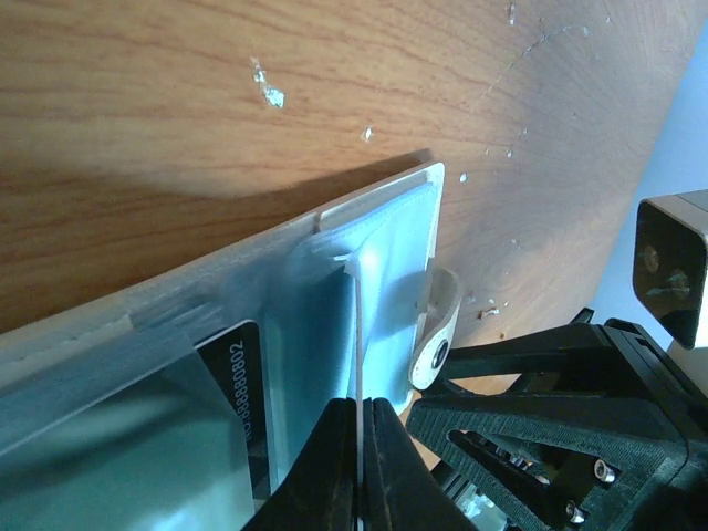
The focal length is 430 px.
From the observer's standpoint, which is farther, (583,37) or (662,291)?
(583,37)

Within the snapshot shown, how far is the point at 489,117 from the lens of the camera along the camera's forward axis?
15.9 centimetres

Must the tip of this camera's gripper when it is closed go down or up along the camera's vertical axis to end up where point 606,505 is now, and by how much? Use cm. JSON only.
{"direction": "down", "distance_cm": 4.2}

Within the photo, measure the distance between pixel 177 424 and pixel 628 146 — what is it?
0.476 m

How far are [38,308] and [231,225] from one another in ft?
0.115

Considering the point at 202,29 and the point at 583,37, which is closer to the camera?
the point at 202,29

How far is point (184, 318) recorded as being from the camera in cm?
7.8

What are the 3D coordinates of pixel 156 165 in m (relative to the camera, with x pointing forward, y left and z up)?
(0.070, 0.032, 0.016)

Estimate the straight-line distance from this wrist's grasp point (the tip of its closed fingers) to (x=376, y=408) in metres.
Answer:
0.012

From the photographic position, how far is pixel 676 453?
0.125 m

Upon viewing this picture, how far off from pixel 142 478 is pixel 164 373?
2.0 cm

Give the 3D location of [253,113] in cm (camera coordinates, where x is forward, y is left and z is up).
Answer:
(8.1, 1.8, 2.9)

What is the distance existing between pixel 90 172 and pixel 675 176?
73.0 cm

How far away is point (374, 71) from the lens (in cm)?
10.2

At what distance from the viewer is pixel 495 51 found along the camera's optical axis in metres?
0.144

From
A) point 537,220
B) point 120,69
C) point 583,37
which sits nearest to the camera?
point 120,69

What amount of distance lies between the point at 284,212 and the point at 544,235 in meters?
0.237

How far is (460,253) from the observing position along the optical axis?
7.21 inches

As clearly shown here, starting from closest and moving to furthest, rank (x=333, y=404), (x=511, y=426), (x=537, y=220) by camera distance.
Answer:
(x=333, y=404) < (x=511, y=426) < (x=537, y=220)

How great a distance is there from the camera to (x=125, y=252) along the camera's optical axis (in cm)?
7.1

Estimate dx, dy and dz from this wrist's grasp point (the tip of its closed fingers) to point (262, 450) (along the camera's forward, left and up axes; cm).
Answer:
(1.1, 2.3, -1.1)

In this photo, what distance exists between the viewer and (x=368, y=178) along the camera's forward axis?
0.115 meters

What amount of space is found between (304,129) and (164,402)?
0.198 ft

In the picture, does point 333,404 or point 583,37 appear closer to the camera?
point 333,404

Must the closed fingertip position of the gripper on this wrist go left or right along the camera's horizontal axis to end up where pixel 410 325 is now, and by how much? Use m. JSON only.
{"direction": "right", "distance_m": 0.018}

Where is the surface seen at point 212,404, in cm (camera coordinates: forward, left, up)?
(8.8, 2.8, -2.8)

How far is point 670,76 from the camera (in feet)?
1.530
